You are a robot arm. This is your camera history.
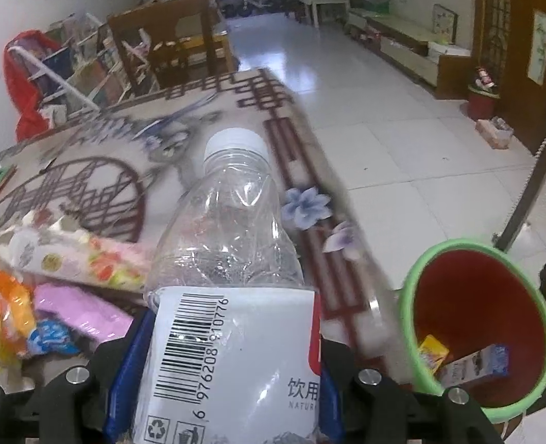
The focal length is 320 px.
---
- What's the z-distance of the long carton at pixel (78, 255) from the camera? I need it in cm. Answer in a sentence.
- Along the camera's viewing axis, the long carton at pixel (78, 255) is 20.2 cm out.
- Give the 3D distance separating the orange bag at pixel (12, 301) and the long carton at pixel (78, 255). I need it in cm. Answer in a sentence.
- Between the orange bag at pixel (12, 301) and the long carton at pixel (78, 255), the distance is 10.6 cm.
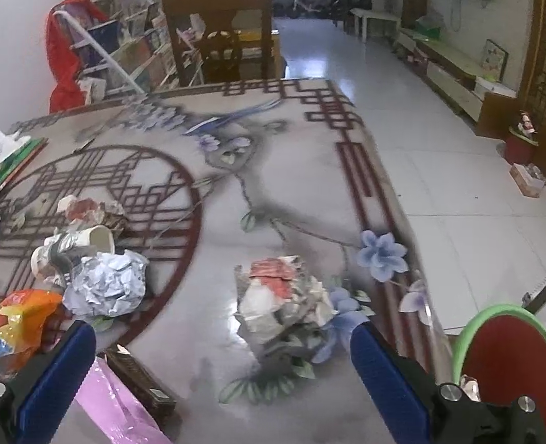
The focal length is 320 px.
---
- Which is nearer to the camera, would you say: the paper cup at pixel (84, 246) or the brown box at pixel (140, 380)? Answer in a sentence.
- Comparing how far the paper cup at pixel (84, 246) and the brown box at pixel (140, 380) are from the camera, the nearer is the brown box.
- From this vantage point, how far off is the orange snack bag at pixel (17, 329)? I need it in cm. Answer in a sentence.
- The camera is separated from the orange snack bag at pixel (17, 329) by 19.6 cm.
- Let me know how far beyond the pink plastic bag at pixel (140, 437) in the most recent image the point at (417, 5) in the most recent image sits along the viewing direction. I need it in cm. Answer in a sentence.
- The point at (417, 5) in the most recent image is more remote from the camera than the pink plastic bag at pixel (140, 437) in the most recent image by 279.0 cm.
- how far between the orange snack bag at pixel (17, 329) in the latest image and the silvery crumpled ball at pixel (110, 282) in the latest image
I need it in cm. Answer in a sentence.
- The 3D distance between the orange snack bag at pixel (17, 329) in the latest image and the silvery crumpled ball at pixel (110, 282) in the latest image comes to 10.1 cm.
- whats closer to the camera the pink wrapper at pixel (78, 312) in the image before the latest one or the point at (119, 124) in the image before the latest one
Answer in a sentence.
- Of the pink wrapper at pixel (78, 312) in the image before the latest one and the point at (119, 124) in the image before the latest one, the lower depth value goes to the pink wrapper at pixel (78, 312) in the image before the latest one.
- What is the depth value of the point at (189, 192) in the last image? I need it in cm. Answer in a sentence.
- The point at (189, 192) in the last image sits 39.3 cm from the camera.
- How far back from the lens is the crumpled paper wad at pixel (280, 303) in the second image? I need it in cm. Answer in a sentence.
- Measured from the camera, the crumpled paper wad at pixel (280, 303) in the second image is 21.4 cm away.
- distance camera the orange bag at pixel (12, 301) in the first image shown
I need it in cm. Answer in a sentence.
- The estimated depth of the orange bag at pixel (12, 301) in the first image shown from the camera is 21.2 cm.
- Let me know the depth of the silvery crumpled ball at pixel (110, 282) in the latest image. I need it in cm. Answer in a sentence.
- Along the camera's viewing axis, the silvery crumpled ball at pixel (110, 282) in the latest image is 24.1 cm out.
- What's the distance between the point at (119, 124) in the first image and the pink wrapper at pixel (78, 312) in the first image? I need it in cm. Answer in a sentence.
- A straight line from the point at (119, 124) in the first image to the pink wrapper at pixel (78, 312) in the first image would be 51.2 cm long.
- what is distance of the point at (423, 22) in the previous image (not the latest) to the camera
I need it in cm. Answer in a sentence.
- From where the picture was taken, the point at (423, 22) in the previous image (not the latest) is about 235.1 cm away.
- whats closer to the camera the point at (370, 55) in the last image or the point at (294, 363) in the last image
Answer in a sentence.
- Of the point at (370, 55) in the last image and the point at (294, 363) in the last image, the camera is closer to the point at (294, 363) in the last image.
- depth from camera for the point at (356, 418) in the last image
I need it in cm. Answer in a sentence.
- The range from the camera to the point at (356, 418) in the last image is 20.5 cm.
